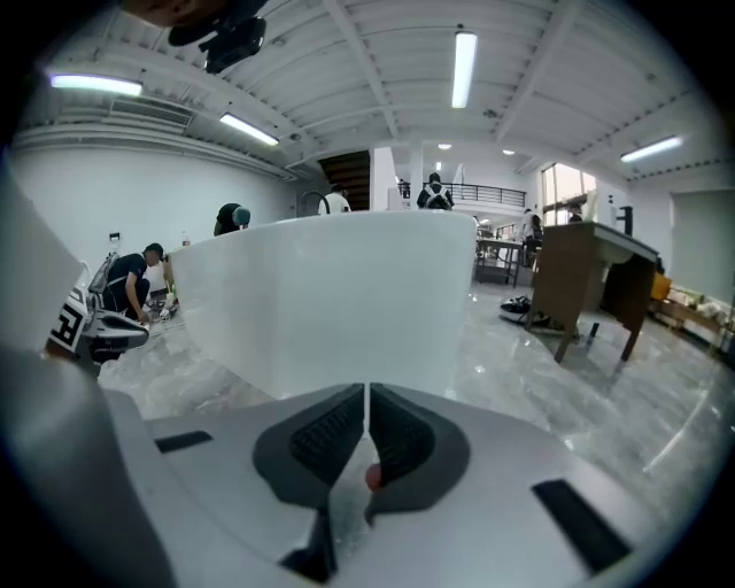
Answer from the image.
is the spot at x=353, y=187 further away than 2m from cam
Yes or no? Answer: Yes
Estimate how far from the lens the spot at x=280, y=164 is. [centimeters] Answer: Looks like 318.9cm.
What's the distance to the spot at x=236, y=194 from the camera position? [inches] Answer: It's 111.7in away.
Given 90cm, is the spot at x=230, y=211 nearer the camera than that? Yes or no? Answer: No
